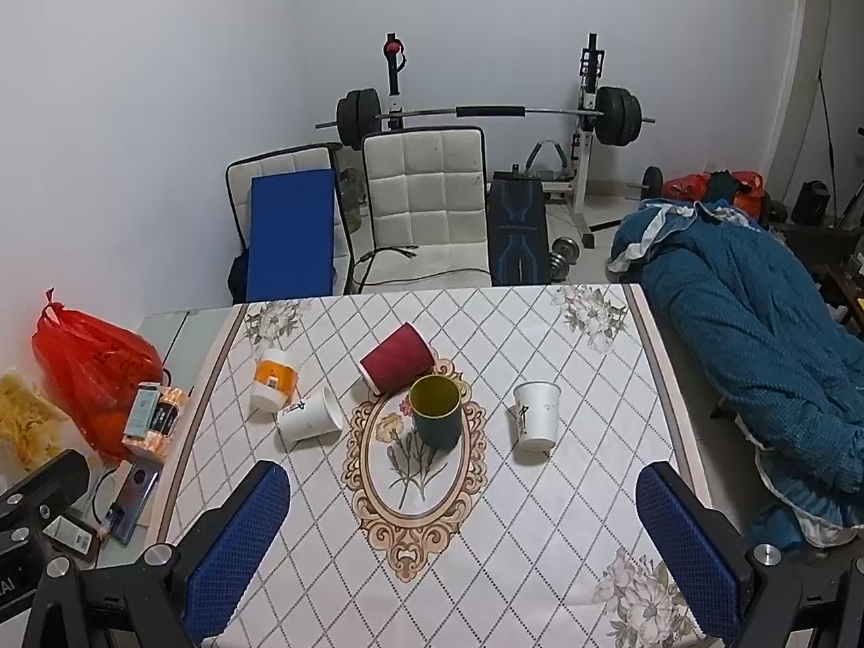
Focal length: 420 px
(1) Is the width of the white paper cup at (535, 399) larger than 4 inches? Return JSON.
Solution: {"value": false}
(2) The red bag at (120, 356) stays put; if you carried the dark green cup at (433, 396) there, would you move it right or left across the image? Return JSON.
Solution: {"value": "left"}
(3) In relation to the white paper cup at (535, 399), is the dark red ribbed cup at (403, 356) right or left in the image? Return JSON.
Solution: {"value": "left"}
